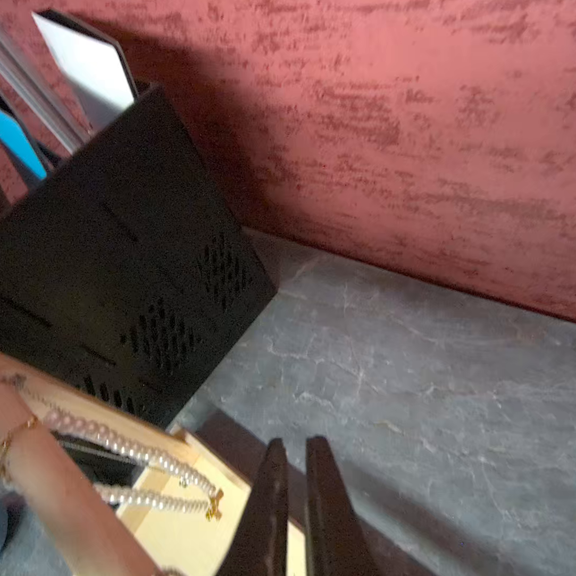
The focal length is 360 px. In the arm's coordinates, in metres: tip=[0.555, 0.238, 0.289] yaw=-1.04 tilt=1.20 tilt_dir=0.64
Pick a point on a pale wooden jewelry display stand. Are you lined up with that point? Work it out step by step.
Pale wooden jewelry display stand: at (185, 542)
Spot straight below the gripper: (390, 548)
Offset right in the picture ≈ -0.185 m
Offset up in the picture ≈ 0.005 m
Picture right, in the arm's axes = (cos(yaw), sin(yaw)) = (cos(-1.04), sin(-1.04)) = (0.506, -0.862)
Picture up, in the arm's axes = (-sin(yaw), cos(yaw)) = (0.862, 0.506)
Move = offset right * picture right + offset up * picture up = -0.185 * (0.506, -0.862) + 0.005 * (0.862, 0.506) = (-0.089, 0.162) m
Goal = tip + move = (0.555, 0.238) + (-0.089, 0.162) = (0.466, 0.400) m
Distance to move = sqrt((-0.089)^2 + 0.162^2) = 0.185 m
Lined up (within 0.02 m)? 0.185 >= 0.02, so no
